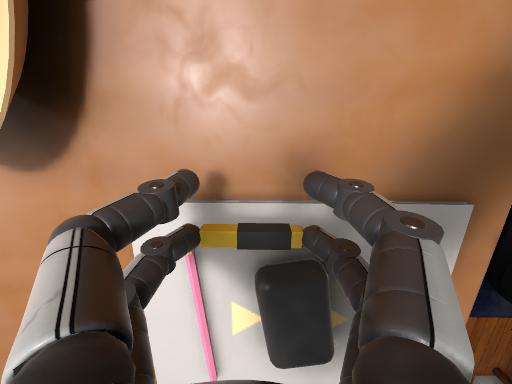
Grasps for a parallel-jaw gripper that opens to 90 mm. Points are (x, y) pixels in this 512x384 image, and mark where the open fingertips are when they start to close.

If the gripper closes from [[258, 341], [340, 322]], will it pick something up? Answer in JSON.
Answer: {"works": true}

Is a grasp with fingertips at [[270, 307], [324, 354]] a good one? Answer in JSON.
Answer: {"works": false, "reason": "finger_hits_object"}

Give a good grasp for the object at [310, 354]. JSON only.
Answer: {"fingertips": [[250, 311], [338, 298]]}

